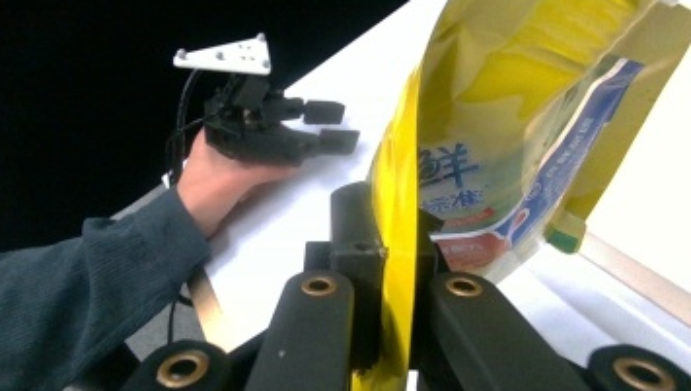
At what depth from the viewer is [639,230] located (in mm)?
282

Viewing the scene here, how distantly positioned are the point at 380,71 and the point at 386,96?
5.3 cm

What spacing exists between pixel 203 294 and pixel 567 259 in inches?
11.78

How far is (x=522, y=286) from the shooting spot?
11.18 inches

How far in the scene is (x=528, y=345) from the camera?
2.35 inches

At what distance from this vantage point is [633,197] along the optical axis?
0.297m

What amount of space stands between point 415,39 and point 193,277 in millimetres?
371

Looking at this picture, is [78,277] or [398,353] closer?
[398,353]

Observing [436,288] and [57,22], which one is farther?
[57,22]

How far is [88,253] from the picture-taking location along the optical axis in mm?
353

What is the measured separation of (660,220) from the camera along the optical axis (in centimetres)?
28.0

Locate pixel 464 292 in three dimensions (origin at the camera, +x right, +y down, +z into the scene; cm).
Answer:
(2.0, 1.7, 7.3)

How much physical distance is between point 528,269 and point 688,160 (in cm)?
13.4

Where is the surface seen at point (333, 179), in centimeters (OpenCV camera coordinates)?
(-1.2, -1.5, 41.3)

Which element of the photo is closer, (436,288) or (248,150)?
(436,288)

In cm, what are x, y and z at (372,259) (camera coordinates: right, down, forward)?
(0.5, 1.2, 8.1)

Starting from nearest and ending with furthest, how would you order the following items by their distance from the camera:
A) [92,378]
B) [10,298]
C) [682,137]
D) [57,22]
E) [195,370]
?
[195,370]
[682,137]
[10,298]
[92,378]
[57,22]

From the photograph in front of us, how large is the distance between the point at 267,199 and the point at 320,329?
0.377 metres

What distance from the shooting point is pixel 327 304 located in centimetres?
6.7

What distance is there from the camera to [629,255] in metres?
0.273

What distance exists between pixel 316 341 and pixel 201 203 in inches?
13.32

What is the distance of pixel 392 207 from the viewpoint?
0.275 ft

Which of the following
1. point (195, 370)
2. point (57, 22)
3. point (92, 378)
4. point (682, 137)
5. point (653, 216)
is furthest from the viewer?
point (57, 22)
